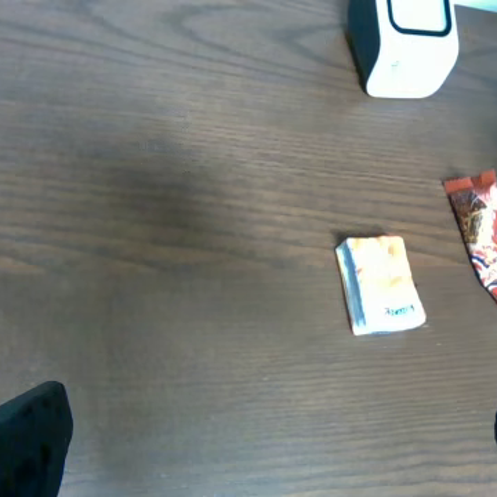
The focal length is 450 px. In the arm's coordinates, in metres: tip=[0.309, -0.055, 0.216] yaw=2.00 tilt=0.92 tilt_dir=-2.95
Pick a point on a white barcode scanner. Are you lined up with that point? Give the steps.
White barcode scanner: at (401, 29)
Spot straight below the gripper: (179, 439)
Offset right in the image ≈ 0.157 m
Offset up in the image ≈ 0.344 m
Image right, in the arm's axes = (cos(yaw), sin(yaw)) = (cos(2.00), sin(2.00)) = (-0.416, 0.909)
Image up, in the arm's axes = (-sin(yaw), cos(yaw)) = (-0.909, -0.416)
Move = offset right · image right + offset up · image up = 0.157 · (-0.416, 0.909) + 0.344 · (-0.909, -0.416) = (-0.378, 0.000) m
Target = tip + move = (0.309, -0.055) + (-0.378, 0.000) = (-0.069, -0.055) m
Length of the move = √((-0.378)² + 0.000²) = 0.378 m
Lined up (within 0.02 m)? 0.378 ≥ 0.02, so no
